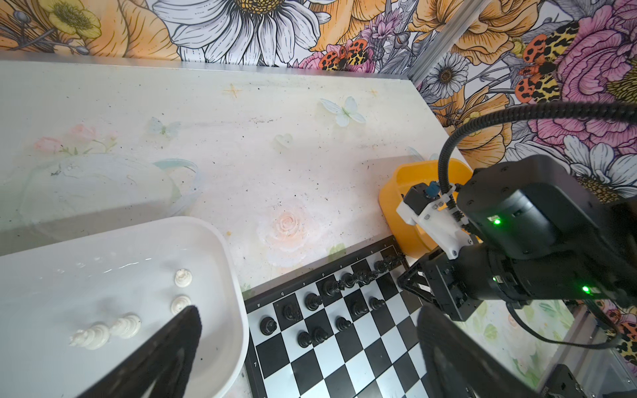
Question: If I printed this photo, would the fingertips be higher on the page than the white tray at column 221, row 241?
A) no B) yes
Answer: A)

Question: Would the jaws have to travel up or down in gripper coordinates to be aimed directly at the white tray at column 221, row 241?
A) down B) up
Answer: A)

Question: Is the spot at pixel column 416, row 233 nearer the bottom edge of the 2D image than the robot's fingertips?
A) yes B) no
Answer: B)

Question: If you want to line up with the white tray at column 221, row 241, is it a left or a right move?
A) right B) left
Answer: B)

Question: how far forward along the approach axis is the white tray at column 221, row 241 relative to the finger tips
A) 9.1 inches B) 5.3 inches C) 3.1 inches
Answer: B)

